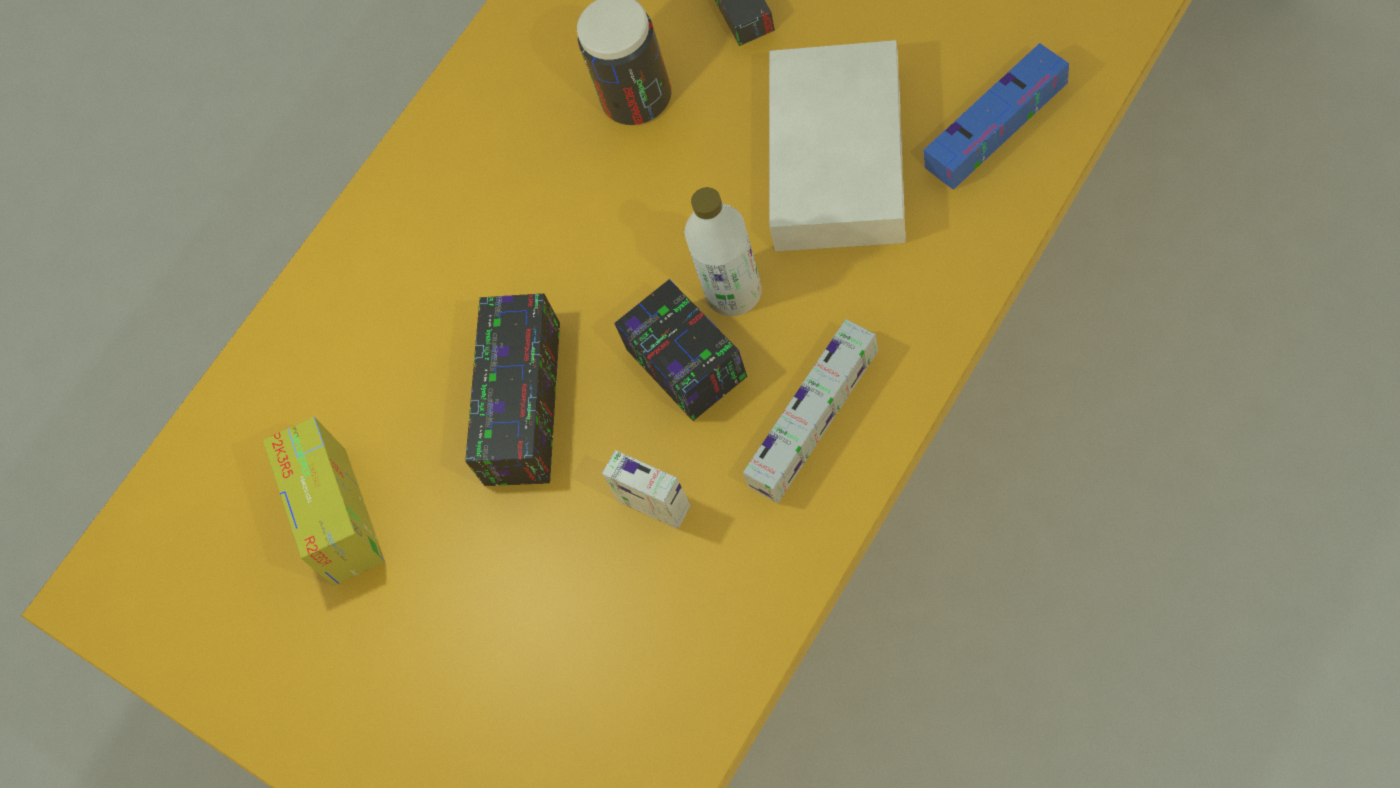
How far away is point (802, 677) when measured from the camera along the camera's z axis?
2198 millimetres

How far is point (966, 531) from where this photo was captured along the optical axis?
2.25 m

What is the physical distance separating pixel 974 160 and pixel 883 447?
0.35 metres

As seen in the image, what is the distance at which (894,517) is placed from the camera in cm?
227.3

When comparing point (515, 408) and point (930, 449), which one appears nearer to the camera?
point (515, 408)

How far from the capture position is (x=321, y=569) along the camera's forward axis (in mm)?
1648

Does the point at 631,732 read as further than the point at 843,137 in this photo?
No

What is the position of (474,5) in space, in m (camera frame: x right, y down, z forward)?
(-0.397, -0.684, 2.791)

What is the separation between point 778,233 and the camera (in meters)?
1.74

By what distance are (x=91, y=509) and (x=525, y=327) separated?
44.60 inches

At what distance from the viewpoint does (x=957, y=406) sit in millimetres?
2328

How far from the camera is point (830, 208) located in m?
1.72

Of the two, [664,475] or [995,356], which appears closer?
[664,475]

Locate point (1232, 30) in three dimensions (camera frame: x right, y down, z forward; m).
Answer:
(0.845, -0.577, 2.517)

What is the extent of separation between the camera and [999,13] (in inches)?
73.15

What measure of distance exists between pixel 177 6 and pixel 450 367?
4.848 ft

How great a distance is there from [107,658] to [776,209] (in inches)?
34.18
